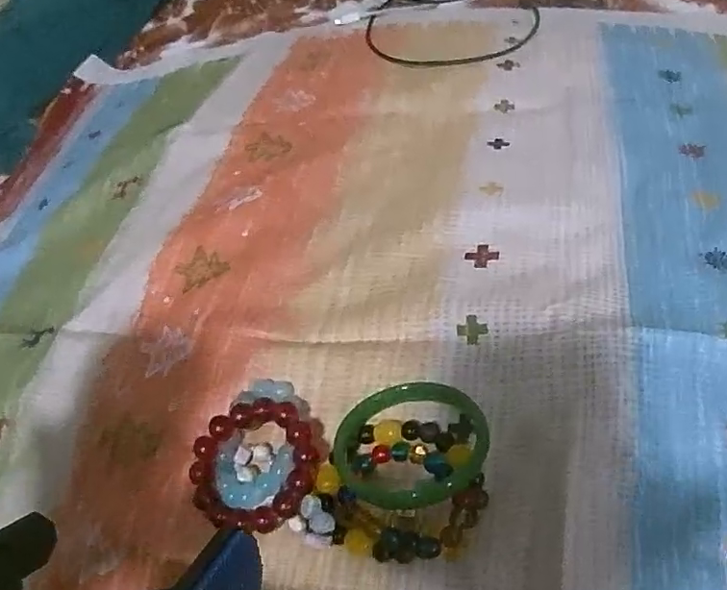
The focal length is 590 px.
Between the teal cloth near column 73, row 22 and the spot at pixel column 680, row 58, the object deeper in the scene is the teal cloth near column 73, row 22.
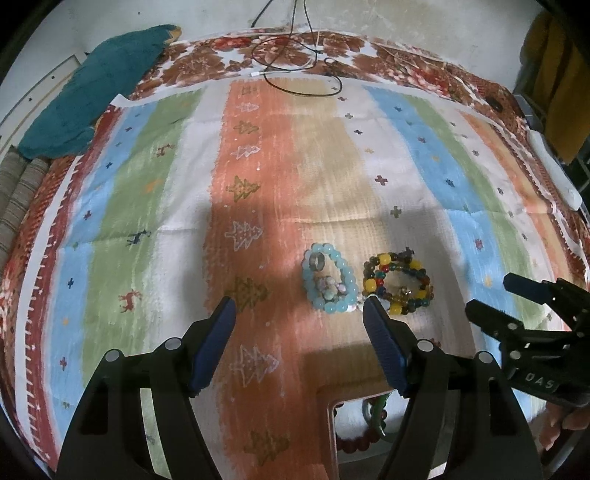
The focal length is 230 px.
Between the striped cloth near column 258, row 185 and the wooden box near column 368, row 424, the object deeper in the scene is the striped cloth.
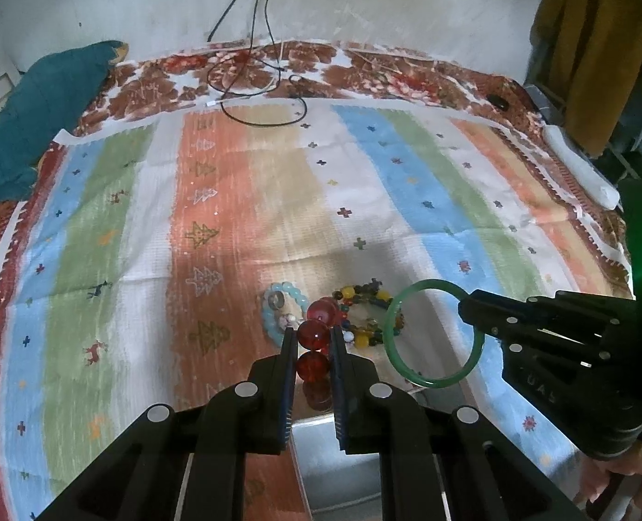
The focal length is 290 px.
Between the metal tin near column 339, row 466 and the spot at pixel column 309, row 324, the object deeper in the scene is the metal tin near column 339, row 466.
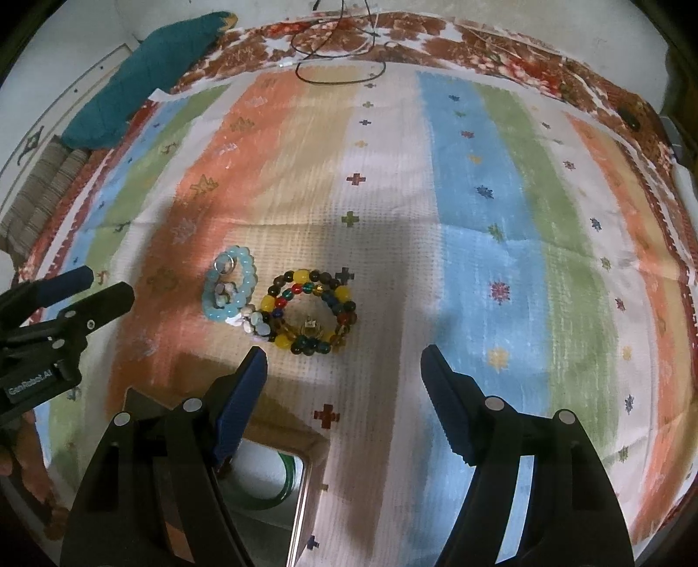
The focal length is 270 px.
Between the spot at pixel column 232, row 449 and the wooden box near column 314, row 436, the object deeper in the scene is the wooden box near column 314, row 436.
